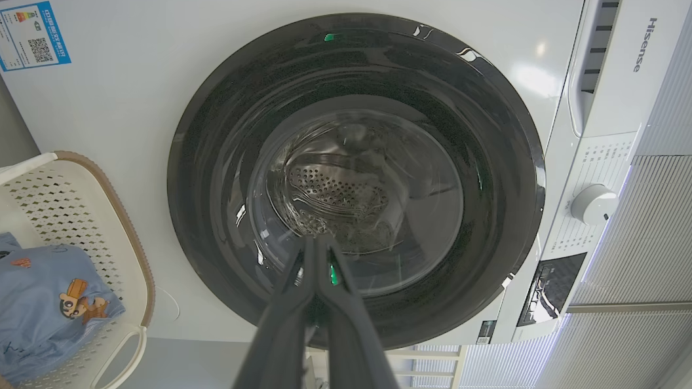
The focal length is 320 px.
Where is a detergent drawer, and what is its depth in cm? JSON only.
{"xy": [601, 44], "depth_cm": 31.0}
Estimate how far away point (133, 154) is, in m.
0.41
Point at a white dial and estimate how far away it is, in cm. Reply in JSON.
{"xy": [593, 203], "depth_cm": 39.0}
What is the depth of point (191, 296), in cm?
54.7
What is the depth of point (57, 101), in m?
0.38
